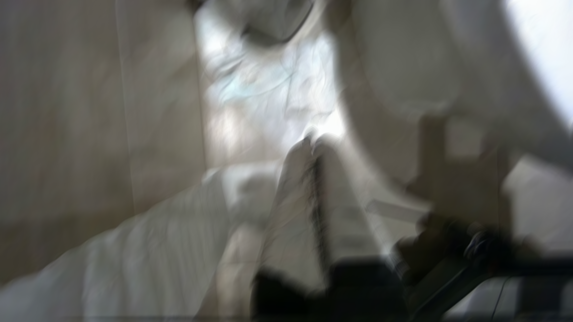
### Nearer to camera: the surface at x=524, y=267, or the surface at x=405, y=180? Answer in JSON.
{"result": "surface at x=524, y=267"}

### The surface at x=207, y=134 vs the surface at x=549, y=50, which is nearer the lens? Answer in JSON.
{"result": "surface at x=549, y=50"}

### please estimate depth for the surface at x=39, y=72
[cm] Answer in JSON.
{"result_cm": 20.9}

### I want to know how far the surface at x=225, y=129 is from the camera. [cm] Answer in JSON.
{"result_cm": 64.2}

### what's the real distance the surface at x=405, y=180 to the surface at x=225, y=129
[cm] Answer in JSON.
{"result_cm": 41.5}

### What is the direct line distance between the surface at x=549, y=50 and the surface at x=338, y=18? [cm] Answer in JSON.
{"result_cm": 44.2}

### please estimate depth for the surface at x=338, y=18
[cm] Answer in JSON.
{"result_cm": 62.9}

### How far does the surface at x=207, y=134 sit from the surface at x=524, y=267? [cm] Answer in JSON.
{"result_cm": 60.0}

